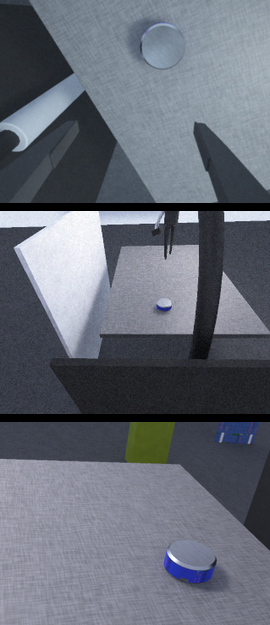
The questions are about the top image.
lens-to-spot at column 137, row 13 distance (centimeters): 35
lens-to-can @ column 163, row 46 distance (centimeters): 33
the can @ column 163, row 46 ↔ the spot at column 18, row 86 distance (centimeters): 56
the spot at column 132, row 65–the spot at column 102, row 191 distance (centimeters): 142
measured distance the spot at column 74, row 22 to the spot at column 137, row 13 (centimeters): 13
the spot at column 152, row 48 z-depth (centimeters): 34
nearest to cam (the spot at column 18, row 86|the spot at column 74, row 22): spot at column 74, row 22
nearer of the spot at column 216, row 113 and the spot at column 102, row 191: spot at column 216, row 113
